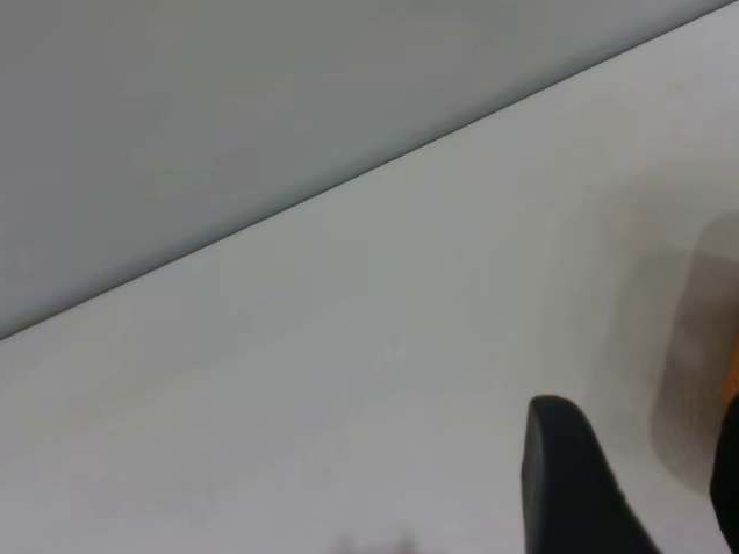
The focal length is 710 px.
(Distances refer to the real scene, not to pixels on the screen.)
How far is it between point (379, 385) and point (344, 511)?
0.083 m

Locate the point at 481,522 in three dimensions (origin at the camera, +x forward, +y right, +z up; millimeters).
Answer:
(420, 66, -145)

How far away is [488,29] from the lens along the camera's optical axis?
1.698ft

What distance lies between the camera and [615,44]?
0.619m

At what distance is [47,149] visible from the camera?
40.3cm

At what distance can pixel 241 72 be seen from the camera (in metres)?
0.431

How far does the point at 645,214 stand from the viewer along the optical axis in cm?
52.7

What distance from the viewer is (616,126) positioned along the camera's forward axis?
0.570 meters

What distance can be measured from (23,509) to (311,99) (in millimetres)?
313

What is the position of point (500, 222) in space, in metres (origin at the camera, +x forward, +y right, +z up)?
(0.527, 0.097, 0.041)

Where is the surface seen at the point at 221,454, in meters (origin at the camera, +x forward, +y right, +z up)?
(0.444, -0.092, -0.111)

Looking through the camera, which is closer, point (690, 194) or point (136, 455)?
point (136, 455)

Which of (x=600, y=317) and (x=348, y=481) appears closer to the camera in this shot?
(x=348, y=481)

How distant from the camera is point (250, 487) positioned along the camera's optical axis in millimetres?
433

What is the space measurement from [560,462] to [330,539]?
0.346 metres

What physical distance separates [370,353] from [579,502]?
1.275 ft

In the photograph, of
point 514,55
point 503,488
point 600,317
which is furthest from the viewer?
point 514,55

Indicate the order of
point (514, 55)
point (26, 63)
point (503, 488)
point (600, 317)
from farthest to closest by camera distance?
point (514, 55) → point (600, 317) → point (503, 488) → point (26, 63)

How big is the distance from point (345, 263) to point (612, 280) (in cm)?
18.9

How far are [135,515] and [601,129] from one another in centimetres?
43.8

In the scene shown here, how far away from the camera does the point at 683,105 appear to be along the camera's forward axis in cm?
57.9

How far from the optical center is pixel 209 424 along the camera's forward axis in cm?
45.4

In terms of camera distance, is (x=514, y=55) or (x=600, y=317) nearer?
(x=600, y=317)
